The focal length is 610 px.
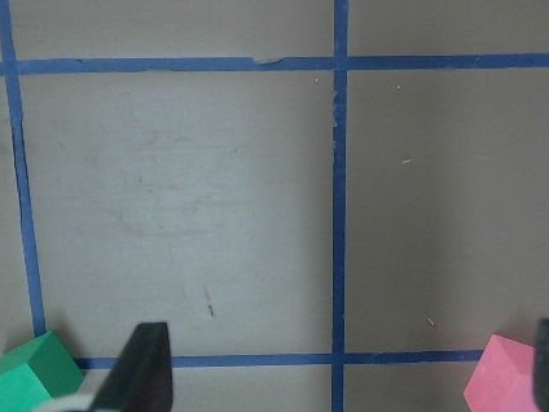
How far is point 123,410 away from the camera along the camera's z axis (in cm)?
11.3

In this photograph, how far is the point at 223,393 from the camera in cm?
50.8

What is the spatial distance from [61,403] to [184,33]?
0.283 meters

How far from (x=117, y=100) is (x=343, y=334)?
253 millimetres

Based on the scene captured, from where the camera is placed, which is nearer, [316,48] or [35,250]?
[316,48]

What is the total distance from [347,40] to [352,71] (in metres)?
0.022

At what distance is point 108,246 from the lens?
1.569 ft

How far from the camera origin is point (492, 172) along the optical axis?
0.452m

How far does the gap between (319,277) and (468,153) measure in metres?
0.150

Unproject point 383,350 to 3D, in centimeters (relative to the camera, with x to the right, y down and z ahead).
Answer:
(8.9, 11.8, 49.3)

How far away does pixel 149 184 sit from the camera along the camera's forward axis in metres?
0.464

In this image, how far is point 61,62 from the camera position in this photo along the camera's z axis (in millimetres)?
442

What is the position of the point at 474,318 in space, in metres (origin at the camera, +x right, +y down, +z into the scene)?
(0.161, 0.090, 0.483)

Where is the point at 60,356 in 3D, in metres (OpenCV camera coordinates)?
(-0.168, 0.118, 0.490)

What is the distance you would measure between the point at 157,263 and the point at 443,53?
0.269m

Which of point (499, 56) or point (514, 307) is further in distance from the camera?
point (514, 307)

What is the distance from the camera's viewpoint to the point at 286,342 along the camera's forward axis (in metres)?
0.494

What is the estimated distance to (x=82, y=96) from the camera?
1.470 feet

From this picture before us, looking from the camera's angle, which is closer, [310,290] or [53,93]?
[53,93]

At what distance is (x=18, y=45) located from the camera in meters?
0.440

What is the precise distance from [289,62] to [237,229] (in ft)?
0.436
